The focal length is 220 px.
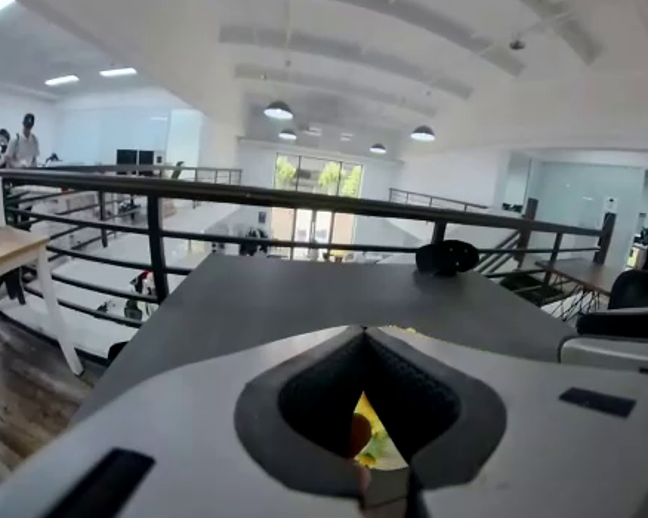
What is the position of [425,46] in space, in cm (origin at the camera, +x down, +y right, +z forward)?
(-357.6, 161.8, 248.2)

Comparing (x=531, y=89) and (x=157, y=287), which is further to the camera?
(x=531, y=89)

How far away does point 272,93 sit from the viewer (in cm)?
479.5

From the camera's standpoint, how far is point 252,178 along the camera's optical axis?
21.013ft

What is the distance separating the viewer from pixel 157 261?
0.962 m

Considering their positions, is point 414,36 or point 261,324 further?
point 414,36

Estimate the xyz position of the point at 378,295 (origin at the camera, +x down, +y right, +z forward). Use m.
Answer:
(0.122, 0.174, 0.724)

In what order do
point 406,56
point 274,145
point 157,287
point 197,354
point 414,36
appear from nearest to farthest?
point 197,354, point 157,287, point 414,36, point 406,56, point 274,145

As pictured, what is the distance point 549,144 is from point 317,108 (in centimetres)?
542.2

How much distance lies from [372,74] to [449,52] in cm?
169.4

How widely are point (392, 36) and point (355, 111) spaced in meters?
2.778

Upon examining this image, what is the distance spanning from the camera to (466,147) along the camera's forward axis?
13.007 feet

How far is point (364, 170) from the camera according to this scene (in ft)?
20.826

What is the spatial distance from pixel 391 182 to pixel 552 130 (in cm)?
469.7

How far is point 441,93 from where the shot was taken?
3.790m

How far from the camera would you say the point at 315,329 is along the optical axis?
551mm

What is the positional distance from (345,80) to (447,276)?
511.0 centimetres

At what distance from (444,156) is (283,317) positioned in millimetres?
5960

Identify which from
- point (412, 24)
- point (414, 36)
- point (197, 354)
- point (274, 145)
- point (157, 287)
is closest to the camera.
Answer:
point (197, 354)

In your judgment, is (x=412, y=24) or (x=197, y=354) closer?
(x=197, y=354)

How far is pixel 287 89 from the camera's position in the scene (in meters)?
4.560

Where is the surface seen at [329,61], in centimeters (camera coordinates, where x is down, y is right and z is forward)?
(-387.6, -3.9, 340.4)

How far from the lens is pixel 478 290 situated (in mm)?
765
